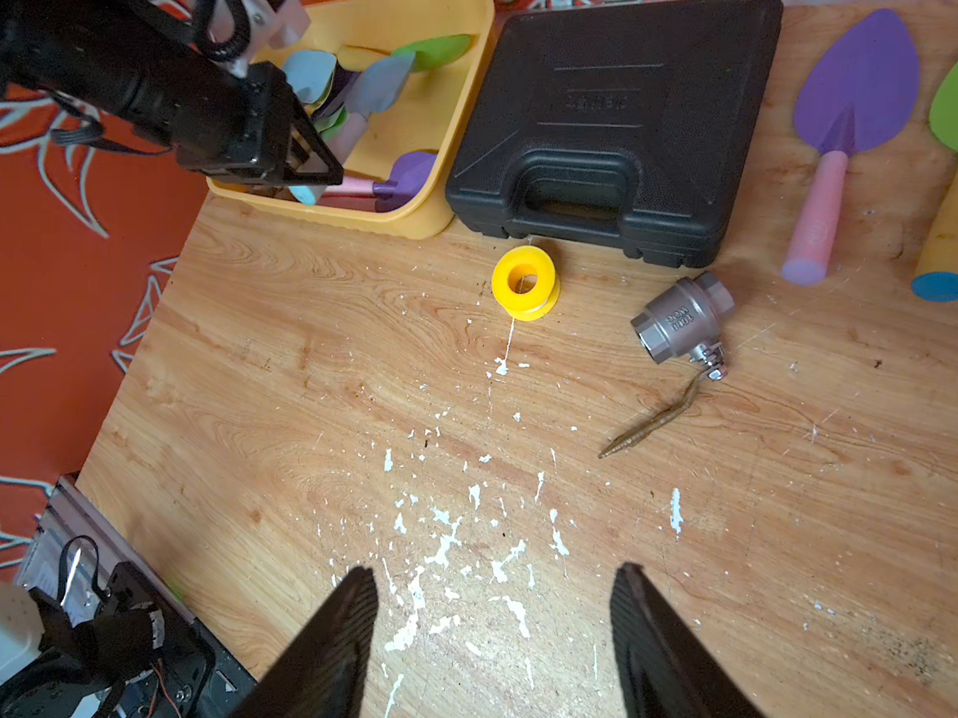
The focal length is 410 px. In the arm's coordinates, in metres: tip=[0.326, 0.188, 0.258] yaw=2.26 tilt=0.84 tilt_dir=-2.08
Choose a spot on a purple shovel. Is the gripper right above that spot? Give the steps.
Purple shovel: at (856, 97)
Where the gripper would land: (619, 523)
Error right in the picture ≈ 0.201 m
Error up in the picture ≈ 0.290 m
Picture right, in the arm's axes = (cos(yaw), sin(yaw)) = (cos(2.26), sin(2.26)) = (-0.636, 0.772)
Picture up, in the arm's axes = (-sin(yaw), cos(yaw)) = (-0.772, -0.636)
Move = error right * picture right + error up * picture up = 0.201 * (-0.636, 0.772) + 0.290 * (-0.772, -0.636) = (-0.352, -0.029) m
Goal = tip + move = (0.326, 0.188) + (-0.352, -0.029) = (-0.026, 0.159) m
Length of the move = sqrt((-0.352)^2 + (-0.029)^2) = 0.353 m
Lined up (within 0.02 m)? 0.353 >= 0.02, so no
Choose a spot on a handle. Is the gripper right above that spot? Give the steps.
Handle: at (812, 238)
Where the gripper would land: (619, 523)
Error right in the picture ≈ 0.144 m
Error up in the picture ≈ 0.172 m
Picture right, in the arm's axes = (cos(yaw), sin(yaw)) = (cos(2.26), sin(2.26)) = (-0.636, 0.772)
Picture up, in the arm's axes = (-sin(yaw), cos(yaw)) = (-0.772, -0.636)
Move = error right * picture right + error up * picture up = 0.144 * (-0.636, 0.772) + 0.172 * (-0.772, -0.636) = (-0.224, 0.002) m
Goal = tip + move = (0.326, 0.188) + (-0.224, 0.002) = (0.102, 0.190) m
Length of the move = sqrt((-0.224)^2 + 0.002^2) = 0.224 m
Lined up (within 0.02 m)? 0.224 >= 0.02, so no
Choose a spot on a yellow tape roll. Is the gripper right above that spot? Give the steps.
Yellow tape roll: at (525, 281)
Where the gripper would land: (619, 523)
Error right in the picture ≈ -0.068 m
Error up in the picture ≈ 0.199 m
Picture right, in the arm's axes = (cos(yaw), sin(yaw)) = (cos(2.26), sin(2.26)) = (-0.636, 0.772)
Picture up, in the arm's axes = (-sin(yaw), cos(yaw)) = (-0.772, -0.636)
Move = error right * picture right + error up * picture up = -0.068 * (-0.636, 0.772) + 0.199 * (-0.772, -0.636) = (-0.110, -0.179) m
Goal = tip + move = (0.326, 0.188) + (-0.110, -0.179) = (0.216, 0.009) m
Length of the move = sqrt((-0.110)^2 + (-0.179)^2) = 0.210 m
Lined up (within 0.02 m)? 0.210 >= 0.02, so no
